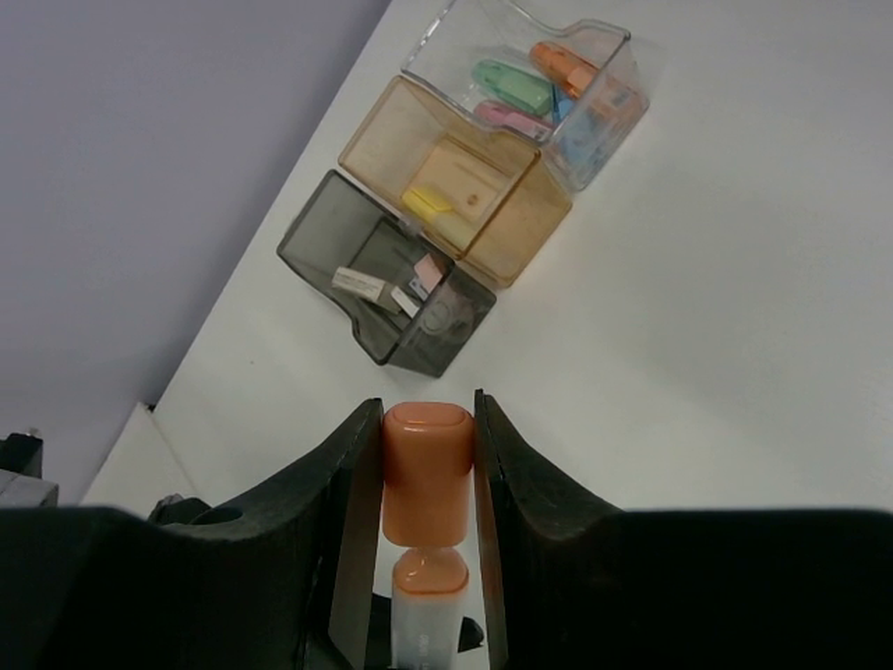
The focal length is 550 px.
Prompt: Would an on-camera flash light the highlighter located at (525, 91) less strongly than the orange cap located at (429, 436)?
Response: yes

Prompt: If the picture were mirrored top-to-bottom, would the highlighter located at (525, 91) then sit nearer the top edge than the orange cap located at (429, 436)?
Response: no

